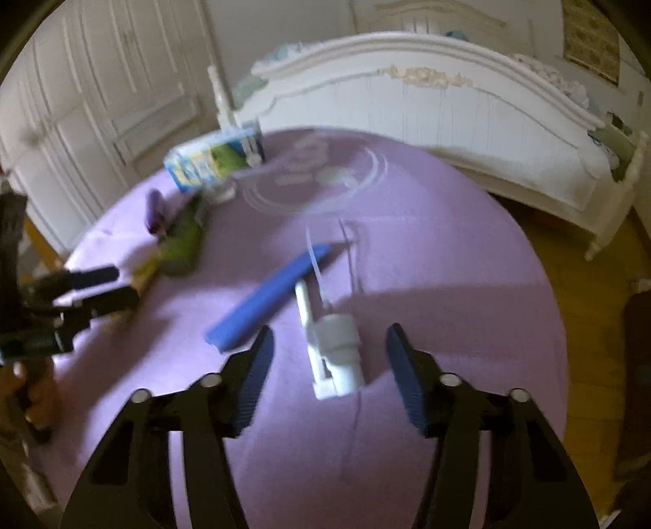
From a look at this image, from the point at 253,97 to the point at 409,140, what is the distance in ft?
2.379

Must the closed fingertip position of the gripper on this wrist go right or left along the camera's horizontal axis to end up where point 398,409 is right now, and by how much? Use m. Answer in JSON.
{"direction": "right", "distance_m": 0.035}

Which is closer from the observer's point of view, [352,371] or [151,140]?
[352,371]

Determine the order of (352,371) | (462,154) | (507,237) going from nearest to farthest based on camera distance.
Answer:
(352,371), (507,237), (462,154)

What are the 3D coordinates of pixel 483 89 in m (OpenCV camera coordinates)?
(0.513, -0.592, 0.540)

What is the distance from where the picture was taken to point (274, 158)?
10.97 inches

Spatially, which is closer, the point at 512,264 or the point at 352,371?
the point at 352,371

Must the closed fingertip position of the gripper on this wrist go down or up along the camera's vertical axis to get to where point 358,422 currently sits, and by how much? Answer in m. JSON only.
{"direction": "down", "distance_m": 0.038}

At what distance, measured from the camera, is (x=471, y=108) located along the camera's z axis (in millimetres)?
620

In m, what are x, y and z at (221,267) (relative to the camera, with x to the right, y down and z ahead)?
(-0.082, -0.003, 0.185)

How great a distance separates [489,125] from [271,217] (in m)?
0.873

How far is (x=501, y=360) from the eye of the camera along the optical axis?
4.37 inches

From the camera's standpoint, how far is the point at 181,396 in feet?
0.215

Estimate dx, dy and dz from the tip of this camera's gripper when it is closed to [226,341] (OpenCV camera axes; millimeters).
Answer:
(-60, 5, 8)

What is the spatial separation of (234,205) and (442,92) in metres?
0.822

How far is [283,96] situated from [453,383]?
1.145m

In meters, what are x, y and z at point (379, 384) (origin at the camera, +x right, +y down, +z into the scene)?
(0.027, 0.058, 0.118)

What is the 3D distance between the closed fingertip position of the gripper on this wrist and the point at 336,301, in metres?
0.030

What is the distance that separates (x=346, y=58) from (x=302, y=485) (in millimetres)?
1031

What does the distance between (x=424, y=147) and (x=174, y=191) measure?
34.85 inches

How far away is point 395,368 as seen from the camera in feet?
0.326

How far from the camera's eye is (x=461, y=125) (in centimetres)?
69.1

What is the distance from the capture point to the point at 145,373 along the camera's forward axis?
0.134m

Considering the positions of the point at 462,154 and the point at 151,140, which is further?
the point at 151,140

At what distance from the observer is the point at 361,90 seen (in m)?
0.748

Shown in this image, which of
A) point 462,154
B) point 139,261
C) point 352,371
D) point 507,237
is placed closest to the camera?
point 352,371

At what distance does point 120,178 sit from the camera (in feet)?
4.679
